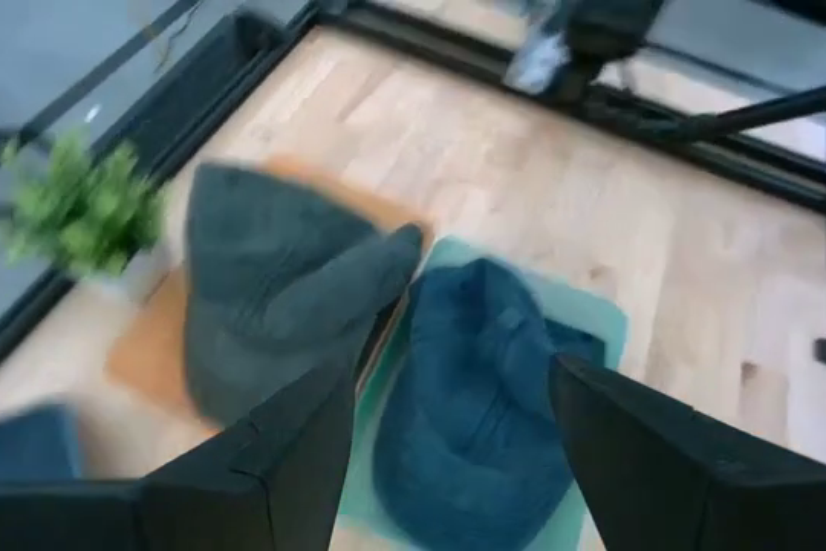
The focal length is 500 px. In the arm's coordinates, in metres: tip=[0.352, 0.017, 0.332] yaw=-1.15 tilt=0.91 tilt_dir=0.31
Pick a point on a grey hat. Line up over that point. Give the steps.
Grey hat: at (299, 270)
Where the gripper would land: (355, 525)
Offset right in the image ≈ -0.059 m
Offset up in the image ≈ 0.176 m
Image right, in the arm's axes = (cos(yaw), sin(yaw)) = (cos(-1.15), sin(-1.15)) = (0.408, -0.913)
Image up, in the arm's axes = (-sin(yaw), cos(yaw)) = (0.913, 0.408)
Move = offset right × image right + offset up × image up = -0.059 × (0.408, -0.913) + 0.176 × (0.913, 0.408) = (0.137, 0.126) m
Goal = tip + move = (0.352, 0.017) + (0.137, 0.126) = (0.489, 0.143) m
Distance to move = √(0.137² + 0.126²) = 0.186 m
Lined up to begin with (within 0.02 m)? 0.186 ≥ 0.02, so no
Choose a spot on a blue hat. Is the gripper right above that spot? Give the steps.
Blue hat: at (473, 476)
Where the gripper would land: (355, 525)
Offset right in the image ≈ 0.083 m
Offset up in the image ≈ 0.029 m
Image right, in the arm's axes = (cos(yaw), sin(yaw)) = (cos(-1.15), sin(-1.15)) = (0.408, -0.913)
Image up, in the arm's axes = (-sin(yaw), cos(yaw)) = (0.913, 0.408)
Move = offset right × image right + offset up × image up = 0.083 × (0.408, -0.913) + 0.029 × (0.913, 0.408) = (0.060, -0.064) m
Goal = tip + move = (0.352, 0.017) + (0.060, -0.064) = (0.412, -0.047) m
Distance to move = √(0.060² + (-0.064)²) = 0.088 m
Lined up (within 0.02 m)? 0.088 ≥ 0.02, so no
